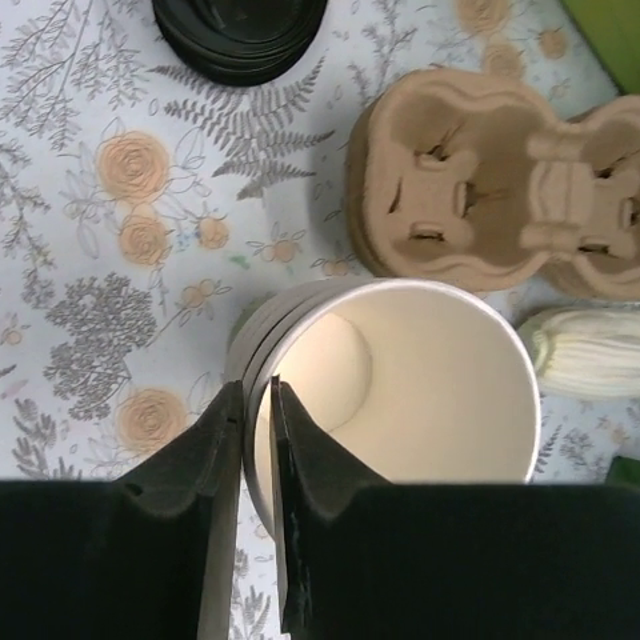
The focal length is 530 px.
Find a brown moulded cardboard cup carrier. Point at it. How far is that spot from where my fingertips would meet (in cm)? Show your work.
Where the fingertips would meet: at (256, 393), depth ≈ 14.9 cm
Brown moulded cardboard cup carrier: at (479, 192), depth ≈ 29.3 cm
Forward = object depth - fingertip depth = 29.3 - 14.9 = 14.4 cm
Right of the fingertips ≈ 12.4 cm
Down from the fingertips ≈ -9.4 cm
Distance = √(forward² + right² + down²) = √(14.4² + 12.4² + (-9.4)²) = 21.2 cm
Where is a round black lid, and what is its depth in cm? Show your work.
Location: (244, 43)
Edge pixels: (168, 42), (310, 42)
Span in pixels = 310 - 168 = 142 px
True span ≈ 7.2 cm
Distance from the camera = focal length · true span / span in pixels = 530 · 7.2 / 142 = 26.9 cm
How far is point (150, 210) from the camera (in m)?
0.30
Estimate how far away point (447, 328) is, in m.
0.17
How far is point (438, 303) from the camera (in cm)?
15.8
